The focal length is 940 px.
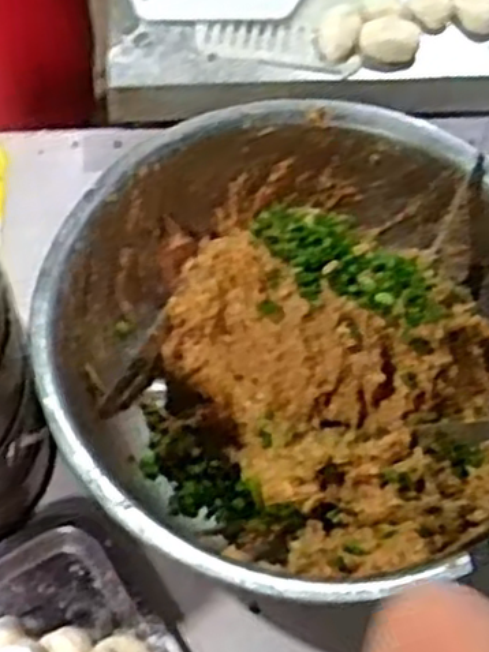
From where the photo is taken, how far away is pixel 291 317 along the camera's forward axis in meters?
0.667

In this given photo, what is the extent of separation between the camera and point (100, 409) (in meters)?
0.682

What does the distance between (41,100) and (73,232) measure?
667 mm

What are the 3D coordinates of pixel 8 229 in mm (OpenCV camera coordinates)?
(-204, -83, 813)

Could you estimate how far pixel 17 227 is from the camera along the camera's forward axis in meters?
0.813

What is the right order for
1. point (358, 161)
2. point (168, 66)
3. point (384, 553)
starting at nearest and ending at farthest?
point (384, 553) → point (358, 161) → point (168, 66)

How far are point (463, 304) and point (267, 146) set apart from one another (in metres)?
0.201

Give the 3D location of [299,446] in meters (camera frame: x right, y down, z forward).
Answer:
(0.039, 0.085, 0.657)

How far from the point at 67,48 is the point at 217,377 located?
2.343 feet

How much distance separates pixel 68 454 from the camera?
582mm

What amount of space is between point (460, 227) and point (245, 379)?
20.5 cm

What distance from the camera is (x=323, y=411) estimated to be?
0.672 metres

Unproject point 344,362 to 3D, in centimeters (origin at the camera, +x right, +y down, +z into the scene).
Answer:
(6.9, 2.6, 65.7)

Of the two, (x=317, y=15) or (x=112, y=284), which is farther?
(x=317, y=15)

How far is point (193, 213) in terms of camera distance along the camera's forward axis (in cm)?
76.0

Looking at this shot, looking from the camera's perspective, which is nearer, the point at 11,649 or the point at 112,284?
the point at 11,649

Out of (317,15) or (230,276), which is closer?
(230,276)

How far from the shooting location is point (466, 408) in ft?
2.268

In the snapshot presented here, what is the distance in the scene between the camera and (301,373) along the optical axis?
26.45 inches

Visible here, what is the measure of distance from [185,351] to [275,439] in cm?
10.3

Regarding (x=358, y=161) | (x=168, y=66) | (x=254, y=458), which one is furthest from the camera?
(x=168, y=66)

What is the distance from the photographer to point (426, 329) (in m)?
0.639

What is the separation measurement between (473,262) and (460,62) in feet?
0.666
